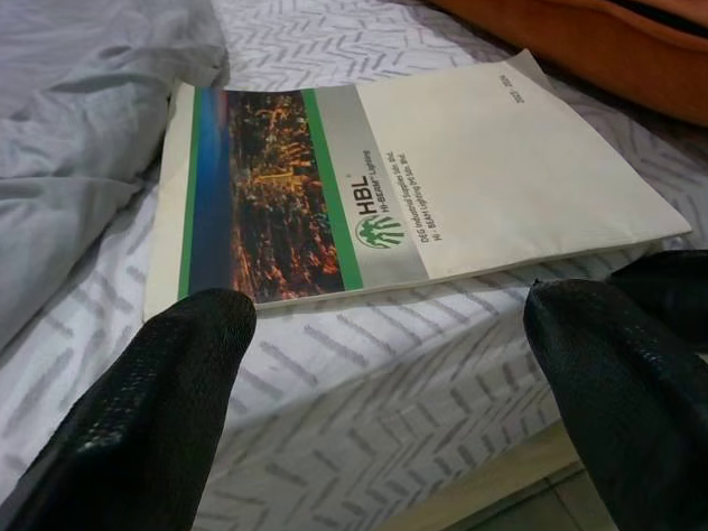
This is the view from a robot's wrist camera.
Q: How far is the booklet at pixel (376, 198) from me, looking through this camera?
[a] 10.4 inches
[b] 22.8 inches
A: [a]
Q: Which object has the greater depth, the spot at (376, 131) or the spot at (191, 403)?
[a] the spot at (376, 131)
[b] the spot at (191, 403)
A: [a]
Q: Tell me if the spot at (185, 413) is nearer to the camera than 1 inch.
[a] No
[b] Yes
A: [a]
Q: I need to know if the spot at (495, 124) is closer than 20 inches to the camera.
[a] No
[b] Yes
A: [b]
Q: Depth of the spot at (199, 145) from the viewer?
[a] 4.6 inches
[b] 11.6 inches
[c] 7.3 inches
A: [b]
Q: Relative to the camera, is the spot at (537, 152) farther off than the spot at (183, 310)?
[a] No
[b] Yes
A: [b]
